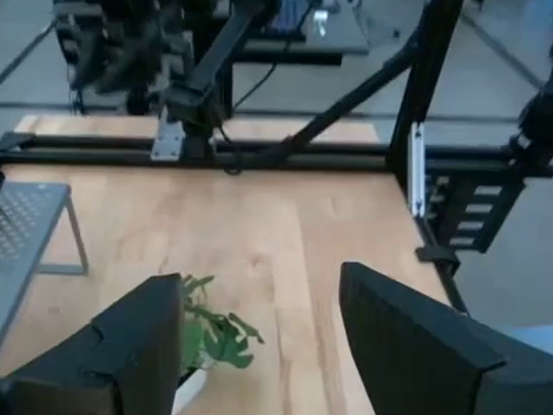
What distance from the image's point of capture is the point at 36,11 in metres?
3.697

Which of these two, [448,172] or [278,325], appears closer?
[278,325]

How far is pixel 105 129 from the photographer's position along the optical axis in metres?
0.872

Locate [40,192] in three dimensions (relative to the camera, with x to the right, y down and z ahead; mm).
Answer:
(-272, -17, 486)

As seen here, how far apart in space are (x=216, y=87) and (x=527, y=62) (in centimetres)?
363.1

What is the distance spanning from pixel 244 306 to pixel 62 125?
57.3 cm

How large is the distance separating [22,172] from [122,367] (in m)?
0.822

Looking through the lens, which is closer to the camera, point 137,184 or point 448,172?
point 137,184

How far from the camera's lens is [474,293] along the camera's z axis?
1.786 metres

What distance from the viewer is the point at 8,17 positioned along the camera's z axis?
11.711 feet

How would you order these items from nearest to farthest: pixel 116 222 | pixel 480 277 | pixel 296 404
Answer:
pixel 296 404 → pixel 116 222 → pixel 480 277

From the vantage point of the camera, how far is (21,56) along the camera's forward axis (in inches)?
117.75

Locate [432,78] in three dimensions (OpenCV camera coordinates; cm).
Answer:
(23.9, -20.1, 73.0)

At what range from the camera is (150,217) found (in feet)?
2.290

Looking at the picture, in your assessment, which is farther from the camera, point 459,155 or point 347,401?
point 459,155

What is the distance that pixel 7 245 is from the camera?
0.419 m

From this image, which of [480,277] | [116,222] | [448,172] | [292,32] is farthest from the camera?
[480,277]

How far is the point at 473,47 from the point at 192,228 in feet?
12.431

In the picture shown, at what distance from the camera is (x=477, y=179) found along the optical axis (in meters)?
0.867

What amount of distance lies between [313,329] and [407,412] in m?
0.507

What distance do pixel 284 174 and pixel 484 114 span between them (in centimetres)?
249.8

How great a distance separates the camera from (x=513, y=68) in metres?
3.523

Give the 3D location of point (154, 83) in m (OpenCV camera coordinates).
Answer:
(-0.150, -0.152, 0.533)
